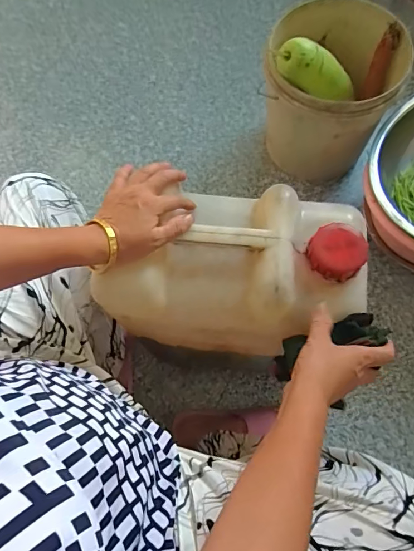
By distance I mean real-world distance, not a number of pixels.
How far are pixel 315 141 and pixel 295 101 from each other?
0.343 ft

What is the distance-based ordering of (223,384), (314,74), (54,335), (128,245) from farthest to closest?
(223,384)
(314,74)
(54,335)
(128,245)

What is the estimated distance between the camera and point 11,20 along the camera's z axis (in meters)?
1.22

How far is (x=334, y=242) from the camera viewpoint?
0.47 metres

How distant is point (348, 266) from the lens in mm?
462

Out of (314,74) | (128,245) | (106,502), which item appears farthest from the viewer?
(314,74)

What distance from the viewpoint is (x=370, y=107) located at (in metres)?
0.74

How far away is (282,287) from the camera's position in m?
0.45

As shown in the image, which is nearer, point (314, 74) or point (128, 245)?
point (128, 245)

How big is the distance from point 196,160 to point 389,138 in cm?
43.6

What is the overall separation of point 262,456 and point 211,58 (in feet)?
3.57

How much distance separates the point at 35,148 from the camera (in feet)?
3.48

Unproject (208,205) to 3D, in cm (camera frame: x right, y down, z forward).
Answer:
(0.2, -9.2, 55.2)

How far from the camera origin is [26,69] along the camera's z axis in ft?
3.79

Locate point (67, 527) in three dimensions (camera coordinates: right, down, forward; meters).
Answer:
(-0.066, 0.119, 0.193)

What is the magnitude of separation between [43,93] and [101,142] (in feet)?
0.75

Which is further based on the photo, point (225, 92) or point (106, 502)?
point (225, 92)

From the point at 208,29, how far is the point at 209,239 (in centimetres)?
95.1

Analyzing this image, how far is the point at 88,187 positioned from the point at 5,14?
2.160 ft

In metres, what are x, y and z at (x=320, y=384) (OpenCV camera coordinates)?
(0.104, 0.100, 0.380)

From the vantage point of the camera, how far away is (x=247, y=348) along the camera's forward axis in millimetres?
586

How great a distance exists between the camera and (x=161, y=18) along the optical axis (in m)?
1.17
